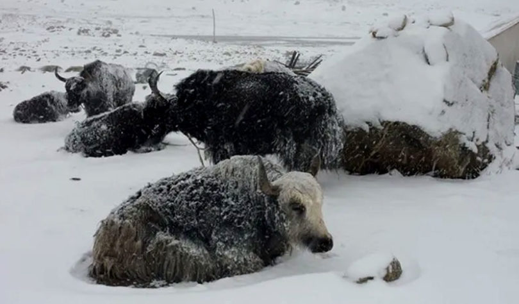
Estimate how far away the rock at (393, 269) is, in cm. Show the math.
Edges: (398, 259), (384, 281)
Physical size ≈ 14.6 cm
Size in the image = sqrt((398 - 384)^2 + (281 - 259)^2) = 26 px
Focal length ≈ 600 px
Depth = focal length * physical size / size in the image = 600 * 14.6 / 26 = 336.9 cm
